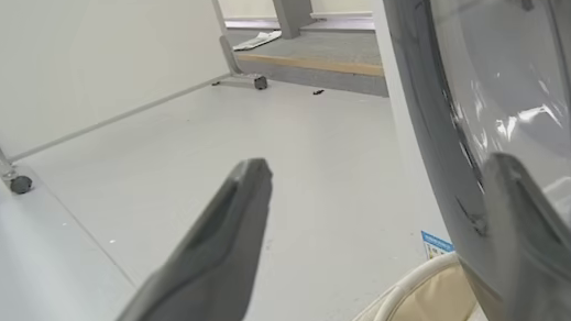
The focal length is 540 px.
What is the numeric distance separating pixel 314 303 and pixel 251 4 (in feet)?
5.942

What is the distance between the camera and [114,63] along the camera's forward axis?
7.047 feet

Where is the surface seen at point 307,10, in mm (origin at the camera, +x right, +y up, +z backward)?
(88, 642, -2293)

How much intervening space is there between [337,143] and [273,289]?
63.2 centimetres

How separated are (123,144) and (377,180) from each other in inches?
45.06

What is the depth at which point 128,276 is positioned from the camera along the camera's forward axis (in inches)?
48.84

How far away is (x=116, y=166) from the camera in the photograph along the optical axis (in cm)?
191.8

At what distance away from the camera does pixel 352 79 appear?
1.918 meters

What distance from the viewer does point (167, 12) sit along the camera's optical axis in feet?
7.174

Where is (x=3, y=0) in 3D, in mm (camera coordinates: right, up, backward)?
(-934, 538, -1911)

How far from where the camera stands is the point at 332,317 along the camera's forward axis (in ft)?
2.989

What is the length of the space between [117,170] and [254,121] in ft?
1.522

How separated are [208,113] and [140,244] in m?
0.916

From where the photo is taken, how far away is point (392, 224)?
109.9cm

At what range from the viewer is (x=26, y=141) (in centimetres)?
208.1

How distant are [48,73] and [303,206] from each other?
1229mm

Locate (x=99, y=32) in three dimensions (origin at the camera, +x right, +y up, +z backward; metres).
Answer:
(-0.682, 0.476, -2.089)

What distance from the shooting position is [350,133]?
1602 mm
